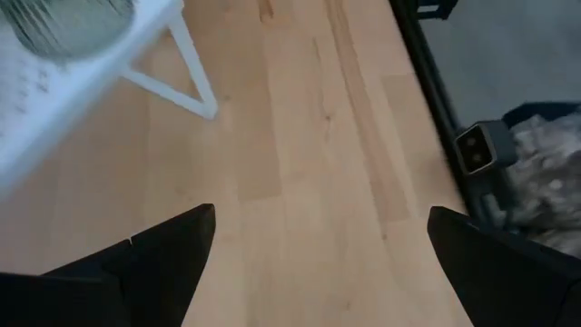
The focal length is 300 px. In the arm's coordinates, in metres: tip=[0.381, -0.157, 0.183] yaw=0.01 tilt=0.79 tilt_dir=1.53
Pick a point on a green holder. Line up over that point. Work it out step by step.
Green holder: at (68, 23)
Going straight down, the gripper lands at: (294, 271)
Offset right in the picture ≈ -0.134 m
Offset up in the picture ≈ 0.111 m
Picture right, in the arm's axes = (cos(yaw), sin(yaw)) = (cos(0.01), sin(0.01)) = (1.000, 0.010)
Picture up, in the arm's axes = (-sin(yaw), cos(yaw)) = (-0.010, 1.000)
Move = offset right × picture right + offset up × picture up = -0.134 × (1.000, 0.010) + 0.111 × (-0.010, 1.000) = (-0.135, 0.110) m
Goal = tip + move = (0.381, -0.157) + (-0.135, 0.110) = (0.246, -0.047) m
Length of the move = √((-0.135)² + 0.110²) = 0.174 m
Lined up before the move (within 0.02 m)? 0.174 ≥ 0.02, so no
